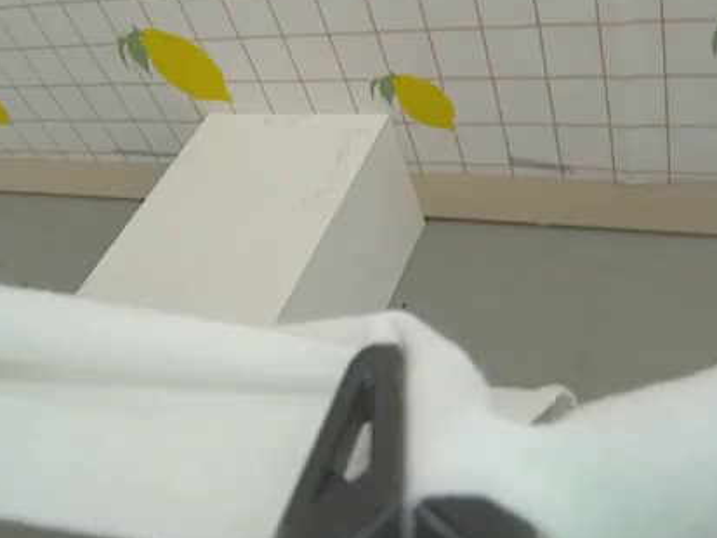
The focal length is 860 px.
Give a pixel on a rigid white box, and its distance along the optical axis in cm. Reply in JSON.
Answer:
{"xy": [271, 207], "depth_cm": 79.9}

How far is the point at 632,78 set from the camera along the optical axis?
70.9cm

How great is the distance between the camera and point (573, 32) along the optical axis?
698mm

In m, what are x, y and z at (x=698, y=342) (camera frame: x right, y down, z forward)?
(0.293, 0.064, 0.726)

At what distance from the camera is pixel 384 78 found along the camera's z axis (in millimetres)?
814

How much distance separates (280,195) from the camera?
0.806 meters

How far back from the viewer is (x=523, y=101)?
2.525 ft

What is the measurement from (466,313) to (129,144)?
18.78 inches

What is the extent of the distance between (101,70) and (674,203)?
62.2 cm

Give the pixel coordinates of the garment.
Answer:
(9, 398)

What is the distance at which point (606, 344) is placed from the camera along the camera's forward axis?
0.759 m

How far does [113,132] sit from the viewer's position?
1.039 meters

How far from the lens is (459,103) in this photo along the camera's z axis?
0.801 meters

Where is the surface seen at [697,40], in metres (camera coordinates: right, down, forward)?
(0.263, -0.177, 0.660)
